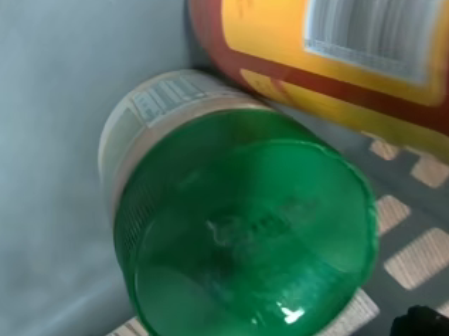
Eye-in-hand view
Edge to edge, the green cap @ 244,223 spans 61 millimeters.
